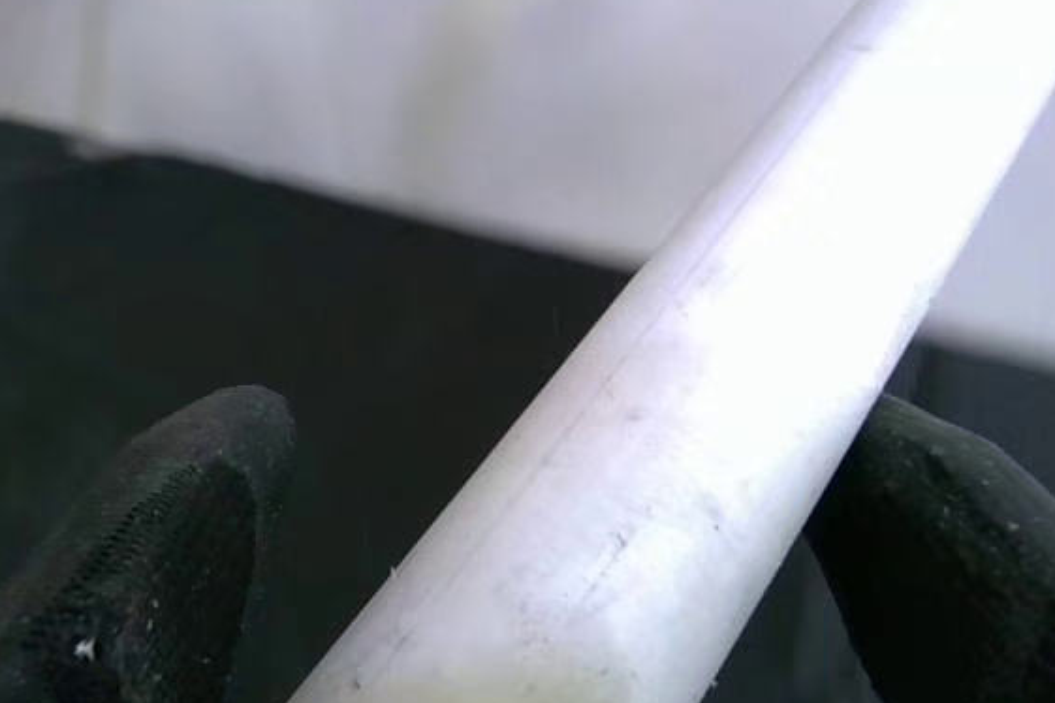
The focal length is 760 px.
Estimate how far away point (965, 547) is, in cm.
6.7
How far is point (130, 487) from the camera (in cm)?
7.1
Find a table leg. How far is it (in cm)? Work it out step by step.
Position in the image: (664, 391)
Edges: (613, 305), (829, 481)
Size in pixels = √((829 - 613)² + (481 - 305)²) = 279 px
Real size ≈ 3.1 cm
Depth = focal length · real size / size in pixels = 760 · 3.1 / 279 = 8.4 cm
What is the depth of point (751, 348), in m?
0.08
